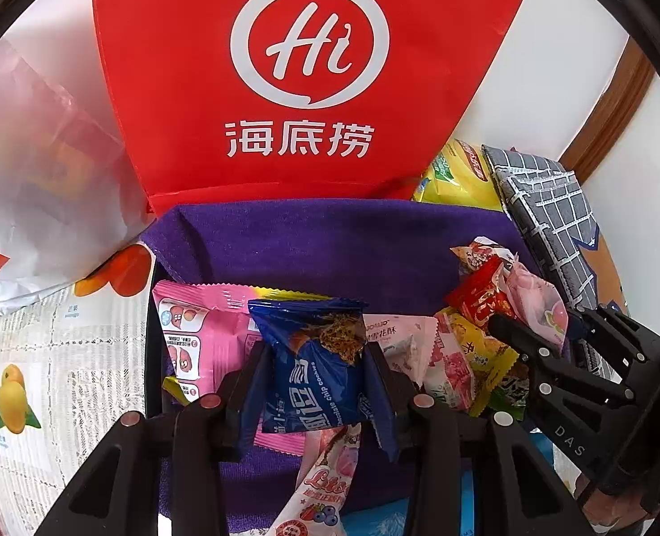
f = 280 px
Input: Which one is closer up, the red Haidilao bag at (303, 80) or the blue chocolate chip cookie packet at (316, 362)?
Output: the blue chocolate chip cookie packet
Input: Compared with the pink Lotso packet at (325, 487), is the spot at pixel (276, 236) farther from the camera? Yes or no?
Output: yes
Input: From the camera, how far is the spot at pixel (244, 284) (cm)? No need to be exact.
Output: 19 cm
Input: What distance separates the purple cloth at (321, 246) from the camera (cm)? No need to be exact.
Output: 22 cm
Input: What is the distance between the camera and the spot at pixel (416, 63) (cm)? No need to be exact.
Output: 12 cm
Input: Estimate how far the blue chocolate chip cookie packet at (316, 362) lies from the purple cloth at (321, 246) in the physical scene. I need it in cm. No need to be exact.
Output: 13 cm
